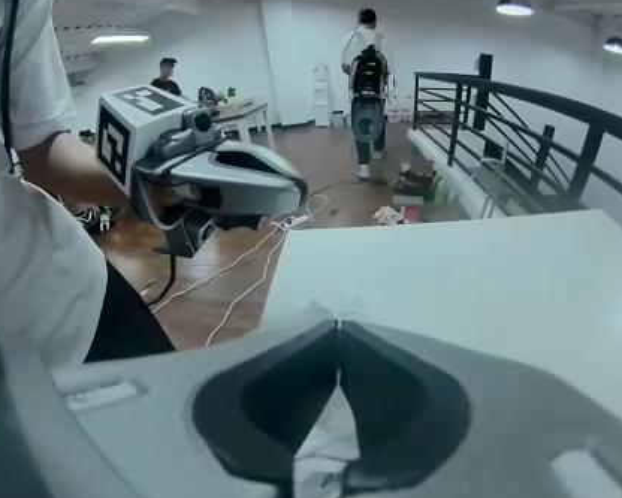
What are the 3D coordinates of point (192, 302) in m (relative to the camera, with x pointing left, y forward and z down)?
(0.736, 1.365, 0.346)

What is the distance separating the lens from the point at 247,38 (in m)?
3.123

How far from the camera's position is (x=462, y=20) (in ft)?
7.288

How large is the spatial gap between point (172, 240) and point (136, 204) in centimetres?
5.5

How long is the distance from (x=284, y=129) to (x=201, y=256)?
3.512 metres

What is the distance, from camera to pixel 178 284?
1.487m

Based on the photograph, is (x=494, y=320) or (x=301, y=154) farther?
(x=301, y=154)

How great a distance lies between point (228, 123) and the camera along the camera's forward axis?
1944 millimetres

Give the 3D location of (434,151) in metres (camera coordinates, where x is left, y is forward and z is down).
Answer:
(-1.437, 2.234, -1.113)

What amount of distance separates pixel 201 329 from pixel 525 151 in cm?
520.9

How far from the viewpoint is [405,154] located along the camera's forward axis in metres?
2.607

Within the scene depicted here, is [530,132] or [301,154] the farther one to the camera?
[301,154]

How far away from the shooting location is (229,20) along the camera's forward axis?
2895mm

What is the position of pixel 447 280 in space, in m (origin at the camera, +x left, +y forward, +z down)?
(-0.196, 0.295, 0.051)

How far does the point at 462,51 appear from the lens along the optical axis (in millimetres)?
2614

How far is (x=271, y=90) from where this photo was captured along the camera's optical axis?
3.765 metres

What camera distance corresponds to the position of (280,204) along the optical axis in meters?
0.174

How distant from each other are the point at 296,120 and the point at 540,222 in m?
4.537

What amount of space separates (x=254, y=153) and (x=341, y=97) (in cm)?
454.2

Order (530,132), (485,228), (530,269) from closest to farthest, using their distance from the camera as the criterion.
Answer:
(530,269), (485,228), (530,132)

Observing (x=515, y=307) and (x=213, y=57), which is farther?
(x=213, y=57)

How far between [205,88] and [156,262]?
3609 mm

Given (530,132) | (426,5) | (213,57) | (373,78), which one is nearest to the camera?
(530,132)
